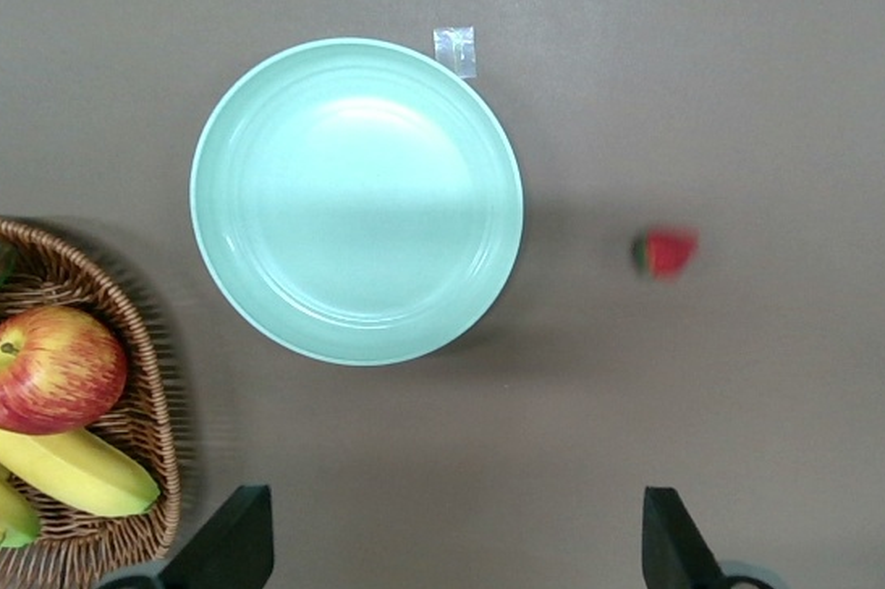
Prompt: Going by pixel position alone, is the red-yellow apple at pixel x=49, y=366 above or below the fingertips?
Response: In the camera image, the red-yellow apple at pixel x=49, y=366 is above the fingertips.

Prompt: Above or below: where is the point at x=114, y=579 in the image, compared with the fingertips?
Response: The point at x=114, y=579 appears below the fingertips in the image.

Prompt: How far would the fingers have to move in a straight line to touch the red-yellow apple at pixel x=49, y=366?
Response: Around 29.9 cm, I'd say.

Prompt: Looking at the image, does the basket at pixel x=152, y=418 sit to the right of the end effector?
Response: Nope

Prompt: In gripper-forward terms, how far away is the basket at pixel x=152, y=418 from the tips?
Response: Approximately 23.5 cm.

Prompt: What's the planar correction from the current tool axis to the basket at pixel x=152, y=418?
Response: The gripper should go 21.5 cm left and 6.0 cm down.

